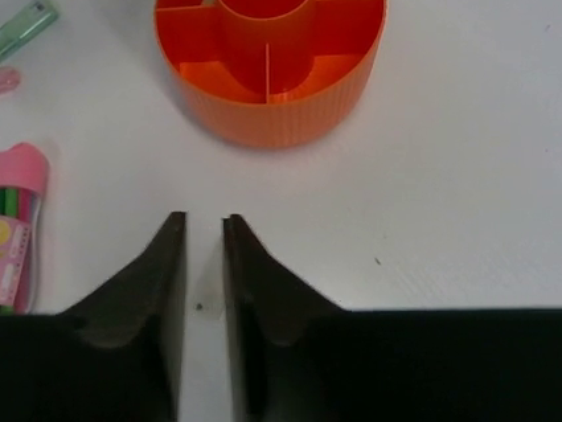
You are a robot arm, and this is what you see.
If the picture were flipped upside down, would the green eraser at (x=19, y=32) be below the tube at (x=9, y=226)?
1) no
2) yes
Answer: 2) yes
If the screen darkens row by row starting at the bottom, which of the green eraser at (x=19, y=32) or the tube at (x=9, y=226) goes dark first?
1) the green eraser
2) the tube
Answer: 2) the tube
